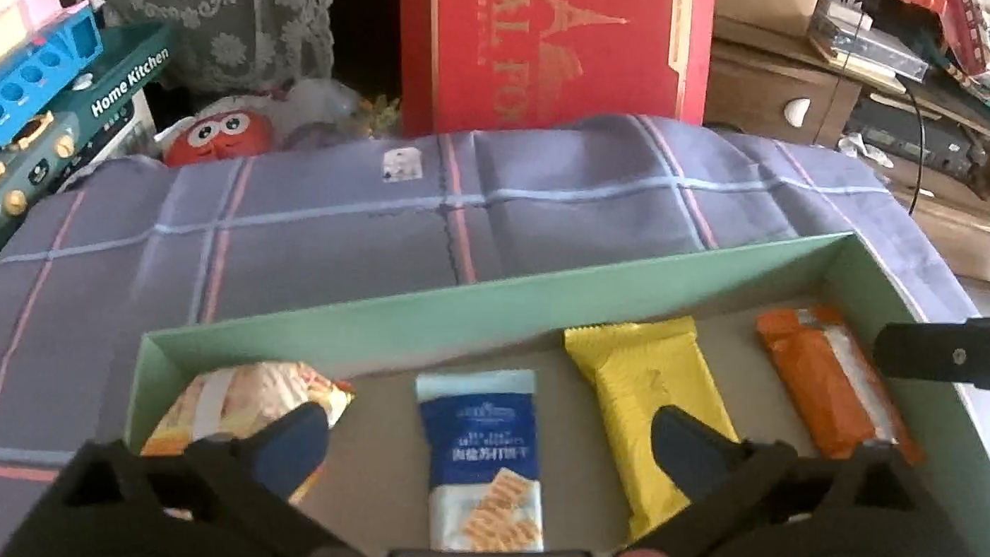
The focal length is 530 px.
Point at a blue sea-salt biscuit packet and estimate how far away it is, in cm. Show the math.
Position in the image: (479, 422)
Opposite edges: (431, 465), (538, 459)
Apparent size = √((538 − 431)² + (465 − 459)²) = 107 px
Real size ≈ 4.5 cm
Distance from the camera = focal length × real size / apparent size = 530 × 4.5 / 107 = 22.3 cm
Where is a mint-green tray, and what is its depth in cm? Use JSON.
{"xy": [412, 329], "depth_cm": 23.0}
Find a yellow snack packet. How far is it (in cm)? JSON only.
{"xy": [640, 368], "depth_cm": 23.6}
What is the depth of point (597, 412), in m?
0.24
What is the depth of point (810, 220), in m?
0.35
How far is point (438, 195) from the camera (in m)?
0.34
